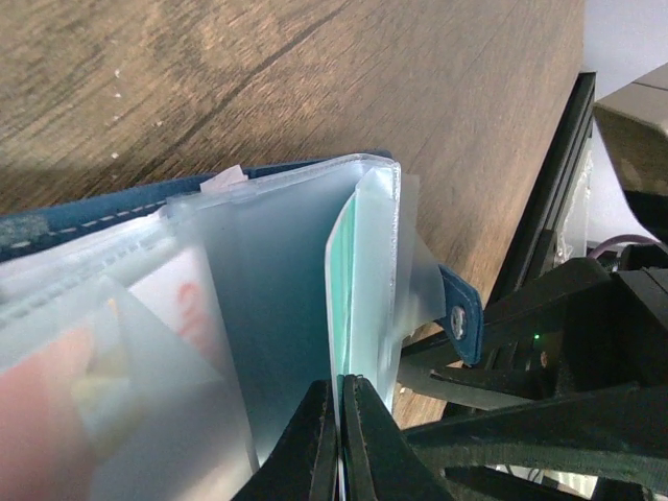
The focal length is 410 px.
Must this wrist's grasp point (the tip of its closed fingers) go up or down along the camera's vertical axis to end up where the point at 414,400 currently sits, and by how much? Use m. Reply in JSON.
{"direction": "down", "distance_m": 0.031}

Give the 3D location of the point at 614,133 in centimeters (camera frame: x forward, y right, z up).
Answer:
(10.3, 7.0, 3.1)

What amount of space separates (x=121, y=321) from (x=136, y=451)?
0.026 metres

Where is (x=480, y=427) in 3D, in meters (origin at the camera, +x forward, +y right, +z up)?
(0.108, 0.038, -0.046)

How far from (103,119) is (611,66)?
19.85 inches

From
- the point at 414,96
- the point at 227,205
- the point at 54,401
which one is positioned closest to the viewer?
the point at 54,401

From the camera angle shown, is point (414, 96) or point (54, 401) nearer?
point (54, 401)

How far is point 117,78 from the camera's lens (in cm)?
6.4

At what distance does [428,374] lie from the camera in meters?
0.153

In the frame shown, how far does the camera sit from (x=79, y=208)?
0.063 meters

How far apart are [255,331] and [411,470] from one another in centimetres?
5.2

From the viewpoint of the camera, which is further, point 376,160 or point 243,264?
point 376,160

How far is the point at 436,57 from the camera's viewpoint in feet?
0.487

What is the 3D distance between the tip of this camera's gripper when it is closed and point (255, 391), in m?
0.022

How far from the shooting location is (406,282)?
0.138 metres

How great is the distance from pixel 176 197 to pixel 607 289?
0.430ft

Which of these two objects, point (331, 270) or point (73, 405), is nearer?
point (73, 405)

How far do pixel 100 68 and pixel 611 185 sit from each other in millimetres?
602

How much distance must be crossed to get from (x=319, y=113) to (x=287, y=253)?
0.119ft

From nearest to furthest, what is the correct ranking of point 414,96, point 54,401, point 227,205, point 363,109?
point 54,401 → point 227,205 → point 363,109 → point 414,96

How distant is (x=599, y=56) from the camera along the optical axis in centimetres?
41.4

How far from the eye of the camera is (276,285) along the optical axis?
0.325ft

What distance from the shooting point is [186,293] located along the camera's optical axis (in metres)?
0.079

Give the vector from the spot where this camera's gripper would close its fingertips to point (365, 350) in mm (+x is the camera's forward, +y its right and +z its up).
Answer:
(30, 8, 5)

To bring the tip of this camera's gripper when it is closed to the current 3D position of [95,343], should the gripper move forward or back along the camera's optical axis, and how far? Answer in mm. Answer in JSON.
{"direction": "back", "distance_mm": 29}

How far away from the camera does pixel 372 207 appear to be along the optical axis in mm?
120

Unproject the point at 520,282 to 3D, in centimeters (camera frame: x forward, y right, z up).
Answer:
(30.0, 13.4, -2.1)
